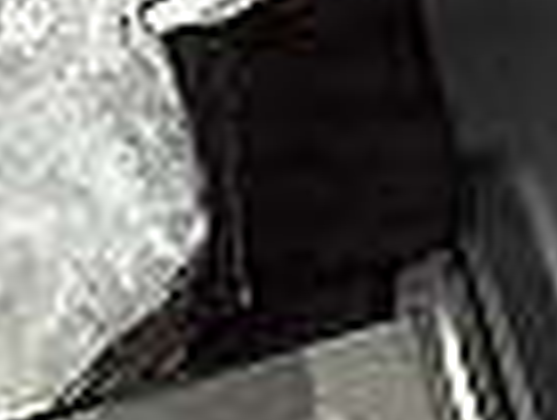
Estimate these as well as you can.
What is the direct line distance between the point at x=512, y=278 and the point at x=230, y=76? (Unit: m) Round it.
It comes to 0.27 meters.
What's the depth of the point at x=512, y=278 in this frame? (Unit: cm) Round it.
Depth: 40 centimeters.
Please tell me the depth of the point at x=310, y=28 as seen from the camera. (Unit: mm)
About 513 millimeters.
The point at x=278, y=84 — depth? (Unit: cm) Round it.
Estimated at 52 centimeters.
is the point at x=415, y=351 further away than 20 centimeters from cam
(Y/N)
Y
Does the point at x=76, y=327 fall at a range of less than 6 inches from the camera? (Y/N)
N
